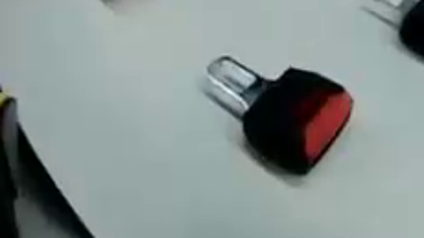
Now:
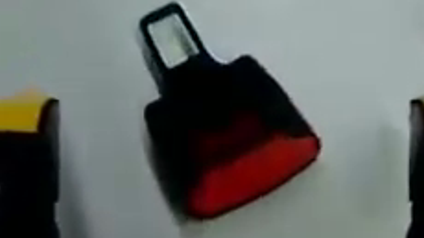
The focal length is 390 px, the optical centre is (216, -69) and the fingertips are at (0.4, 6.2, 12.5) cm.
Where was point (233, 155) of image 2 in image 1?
[315, 112]
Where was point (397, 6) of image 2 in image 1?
[352, 28]
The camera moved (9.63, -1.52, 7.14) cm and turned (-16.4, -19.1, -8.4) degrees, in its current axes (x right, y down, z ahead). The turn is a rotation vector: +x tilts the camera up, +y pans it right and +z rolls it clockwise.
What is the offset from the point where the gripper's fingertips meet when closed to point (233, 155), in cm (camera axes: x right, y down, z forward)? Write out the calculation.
Same point in image 1: (315, 112)
Lens distortion: significant, but it mostly cancels in the depth
Corrected for the turn = (315, 112) rotated by (16.4, 19.1, 8.4) degrees = (432, 26)
Parallax in x = 432 − 233 = 199 px
Pixels from centre = 432 − 216 = 216 px
Depth = (focal length × move right − pixels from centre × move ahead) ÷ parallax = (390 × 9.63 − 216 × 7.14) ÷ 199 = (3755.7 − 1542.24) ÷ 199 = 2213.46 ÷ 199 = 11.1 cm
Right of the camera ≈ 0.5 cm
Down from the camera ≈ 7.2 cm
From the fingertips = (right, down, depth) − fingertips = (0.5, 7.2, 11.1) − (0.4, 6.2, 12.5) = (0.1, 1.0, -1.4) cm
If I closed now, would that point be between the fingertips? maybe
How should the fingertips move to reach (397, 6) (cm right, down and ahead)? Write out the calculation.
Same point in image 1: (352, 28)
Lens distortion: significant, but it mostly cancels in the depth
Corrected for the turn = (352, 28) rotated by (16.4, 19.1, 8.4) degrees = (503, -47)
Parallax in x = 503 − 397 = 106 px
Pixels from centre = 503 − 216 = 287 px
Depth = (focal length × move right − pixels from centre × move ahead) ÷ parallax = (390 × 9.63 − 287 × 7.14) ÷ 106 = (3755.7 − 2049.18) ÷ 106 = 1706.52 ÷ 106 = 16.1 cm
Right of the camera ≈ 8.2 cm
Down from the camera ≈ 3.4 cm
From the fingertips = (right, down, depth) − fingertips = (8.2, 3.4, 16.1) − (0.4, 6.2, 12.5) = (7.8, -2.8, 3.6) cm
If I closed now, would that point be between the fingertips? no
